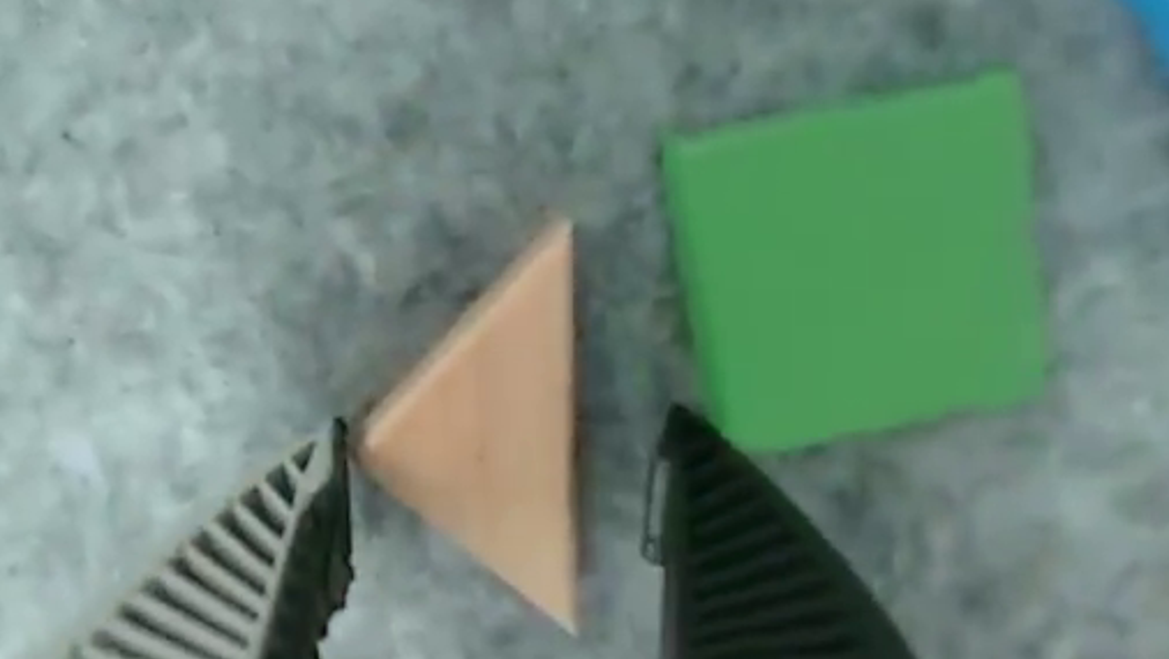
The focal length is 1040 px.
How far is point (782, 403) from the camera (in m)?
0.112
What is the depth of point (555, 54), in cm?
11.1
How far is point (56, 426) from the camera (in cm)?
12.0
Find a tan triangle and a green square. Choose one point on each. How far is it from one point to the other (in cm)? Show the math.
Tan triangle: at (509, 495), depth ~ 11.5 cm
Green square: at (855, 257), depth ~ 10.8 cm
Difference in the image plane ~ 4.4 cm
Depth difference = 11.5 - 10.8 = 0.7 cm
Total distance = sqrt(difference in the image plane**2 + depth difference**2) = sqrt(4.4**2 + 0.7**2) = 4.5 cm
